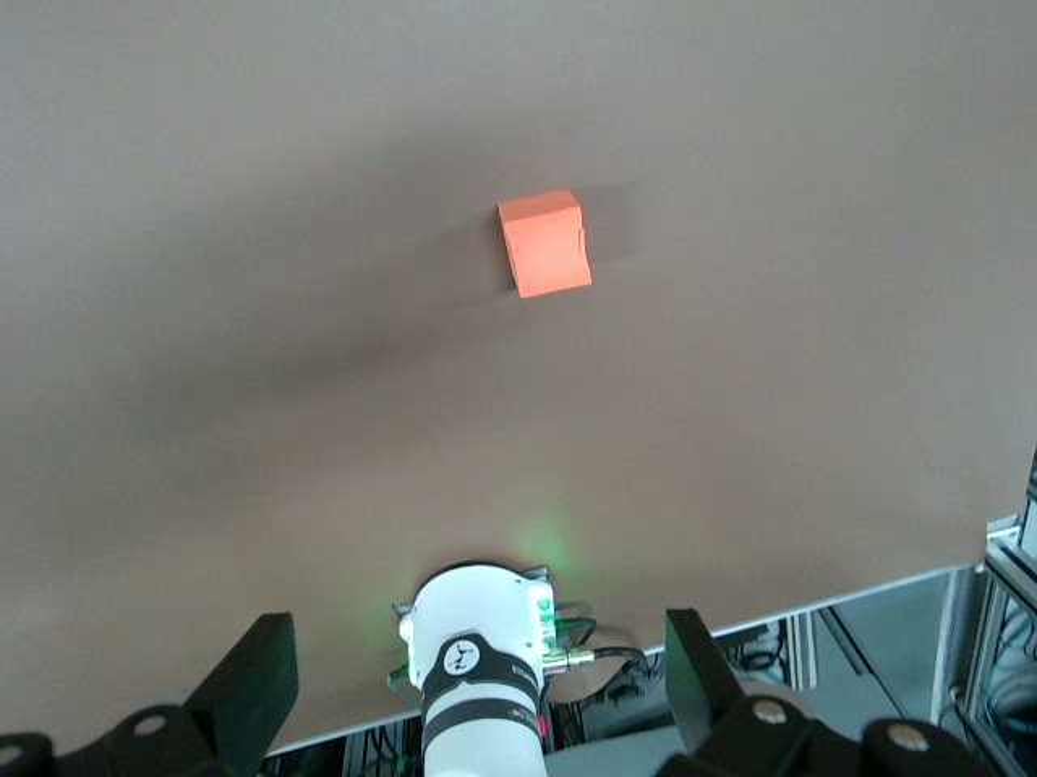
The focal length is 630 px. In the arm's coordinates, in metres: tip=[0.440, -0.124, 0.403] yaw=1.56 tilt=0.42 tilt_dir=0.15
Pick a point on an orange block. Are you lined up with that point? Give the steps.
Orange block: at (543, 243)
Spot straight below the gripper: (466, 212)
Offset right in the image ~ 0.058 m
Offset up in the image ~ -0.010 m
Image right, in the arm's axes = (cos(yaw), sin(yaw)) = (cos(1.56), sin(1.56)) = (0.011, 1.000)
Image up, in the arm's axes = (-sin(yaw), cos(yaw)) = (-1.000, 0.011)
Move = offset right * image right + offset up * image up = 0.058 * (0.011, 1.000) + (-0.010) * (-1.000, 0.011) = (0.011, 0.058) m
New position = tip + move = (0.440, -0.124) + (0.011, 0.058) = (0.451, -0.066) m
Distance to move = sqrt(0.011**2 + 0.058**2) = 0.059 m
Lined up (within 0.02 m)? 0.059 >= 0.02, so no
